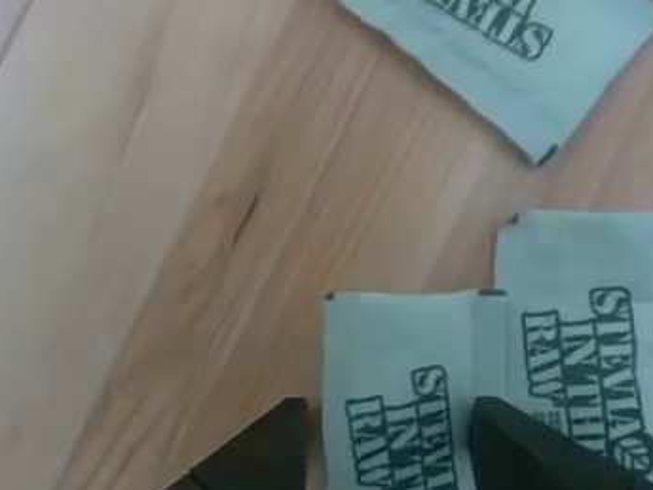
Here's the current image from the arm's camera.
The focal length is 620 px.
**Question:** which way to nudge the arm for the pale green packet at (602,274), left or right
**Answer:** Right

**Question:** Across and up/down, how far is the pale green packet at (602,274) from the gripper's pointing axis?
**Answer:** Right by 3.7 cm; up by 2.5 cm

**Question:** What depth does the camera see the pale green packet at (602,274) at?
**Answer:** 10.7 cm

